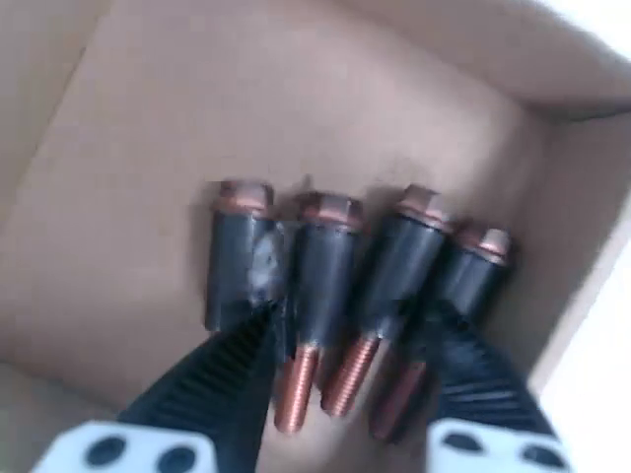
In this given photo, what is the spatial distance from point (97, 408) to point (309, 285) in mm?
78

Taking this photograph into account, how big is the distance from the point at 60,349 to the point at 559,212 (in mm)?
152

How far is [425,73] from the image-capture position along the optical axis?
0.134 m

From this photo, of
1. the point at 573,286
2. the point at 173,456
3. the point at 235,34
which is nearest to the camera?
the point at 173,456

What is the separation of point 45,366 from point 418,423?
11.6cm

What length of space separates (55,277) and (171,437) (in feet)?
0.286

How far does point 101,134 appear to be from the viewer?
0.134m

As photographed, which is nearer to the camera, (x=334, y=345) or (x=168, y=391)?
(x=168, y=391)

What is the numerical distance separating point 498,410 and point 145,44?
0.133m

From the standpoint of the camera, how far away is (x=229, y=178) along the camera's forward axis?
13.7cm

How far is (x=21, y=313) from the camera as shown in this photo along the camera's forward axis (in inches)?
5.39

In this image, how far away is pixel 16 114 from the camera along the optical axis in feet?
0.397

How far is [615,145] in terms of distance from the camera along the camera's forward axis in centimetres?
11.1

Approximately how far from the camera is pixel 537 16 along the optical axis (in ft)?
0.309

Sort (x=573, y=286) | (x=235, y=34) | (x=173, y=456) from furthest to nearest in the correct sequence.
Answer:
(x=235, y=34)
(x=573, y=286)
(x=173, y=456)

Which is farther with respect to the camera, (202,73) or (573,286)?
(202,73)

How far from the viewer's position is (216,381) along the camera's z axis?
0.092 metres

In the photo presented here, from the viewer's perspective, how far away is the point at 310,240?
126 mm

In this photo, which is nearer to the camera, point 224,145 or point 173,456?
point 173,456

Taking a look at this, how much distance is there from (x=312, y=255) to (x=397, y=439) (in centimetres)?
6.4

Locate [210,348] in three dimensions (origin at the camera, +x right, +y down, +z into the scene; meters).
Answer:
(-0.026, 0.025, 0.101)

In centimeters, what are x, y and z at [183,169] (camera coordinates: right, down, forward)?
(-4.3, -2.0, 13.6)

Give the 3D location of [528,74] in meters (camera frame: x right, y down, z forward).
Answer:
(0.054, -0.043, 0.118)
